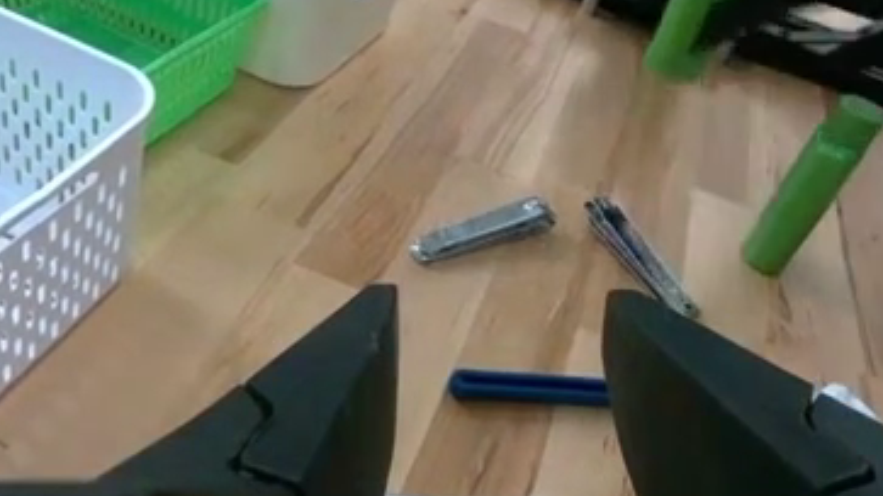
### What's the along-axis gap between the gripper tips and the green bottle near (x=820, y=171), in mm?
261 millimeters

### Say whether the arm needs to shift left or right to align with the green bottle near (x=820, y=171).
right

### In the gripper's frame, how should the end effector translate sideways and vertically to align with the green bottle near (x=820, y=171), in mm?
right: 174 millimeters, down: 60 millimeters

